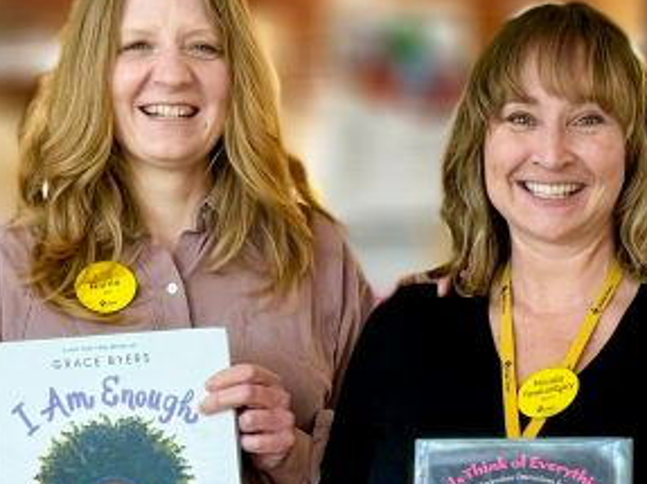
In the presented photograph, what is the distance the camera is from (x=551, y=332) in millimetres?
2246

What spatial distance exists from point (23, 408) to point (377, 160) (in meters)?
6.30

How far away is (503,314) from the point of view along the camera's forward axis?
2.27 meters

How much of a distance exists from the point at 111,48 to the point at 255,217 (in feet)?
0.87

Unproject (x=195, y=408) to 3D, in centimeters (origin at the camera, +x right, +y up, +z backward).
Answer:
(-14, -19, -222)

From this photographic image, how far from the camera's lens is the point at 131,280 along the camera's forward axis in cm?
232

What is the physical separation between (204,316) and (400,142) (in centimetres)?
621

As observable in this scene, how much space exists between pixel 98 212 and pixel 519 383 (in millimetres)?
544

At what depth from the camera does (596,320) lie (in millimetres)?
2222

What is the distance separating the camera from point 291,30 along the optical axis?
50.9 feet

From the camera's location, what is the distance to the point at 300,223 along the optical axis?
7.92 feet

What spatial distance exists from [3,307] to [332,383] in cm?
41

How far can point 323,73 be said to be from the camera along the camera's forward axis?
15.3m

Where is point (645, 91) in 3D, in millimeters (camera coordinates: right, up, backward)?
(360, 168, -2269)

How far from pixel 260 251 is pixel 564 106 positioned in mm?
417

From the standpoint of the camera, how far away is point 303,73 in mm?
15781

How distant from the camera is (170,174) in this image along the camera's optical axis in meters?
2.38

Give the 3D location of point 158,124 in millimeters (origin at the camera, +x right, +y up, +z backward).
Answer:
(-192, 136, -2323)
